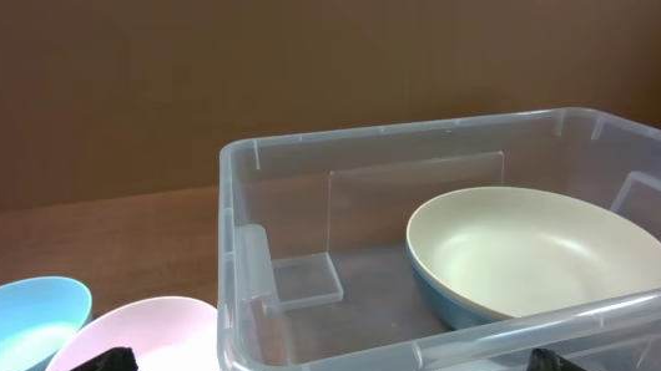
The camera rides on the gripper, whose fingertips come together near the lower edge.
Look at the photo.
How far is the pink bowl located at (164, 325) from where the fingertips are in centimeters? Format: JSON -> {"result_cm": 25.6}
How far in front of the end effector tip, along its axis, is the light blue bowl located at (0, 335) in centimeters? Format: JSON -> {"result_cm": 18.6}
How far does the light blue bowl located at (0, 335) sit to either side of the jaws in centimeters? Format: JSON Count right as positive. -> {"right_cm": -27.6}
